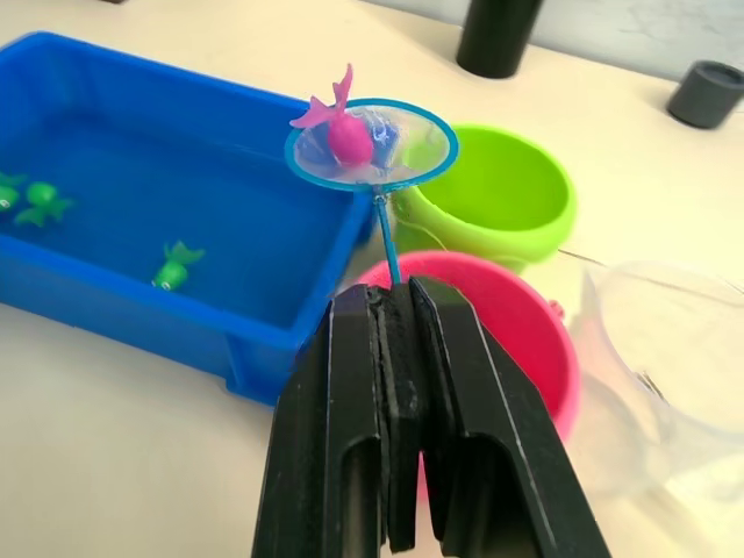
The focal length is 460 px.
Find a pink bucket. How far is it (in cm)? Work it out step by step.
Pixel: (526, 322)
Endpoints: (441, 251), (579, 391)
Apparent size = sqrt((579 - 441)^2 + (391 - 251)^2) = 197 px
Real size: about 9.3 cm
Depth = focal length * real size / apparent size = 460 * 9.3 / 197 = 21.7 cm
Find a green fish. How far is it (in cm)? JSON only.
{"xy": [42, 197], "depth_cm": 29.5}
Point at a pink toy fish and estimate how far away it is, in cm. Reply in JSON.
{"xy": [350, 140], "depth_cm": 19.8}
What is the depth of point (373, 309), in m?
0.077
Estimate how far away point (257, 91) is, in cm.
32.9
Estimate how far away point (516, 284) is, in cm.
22.7
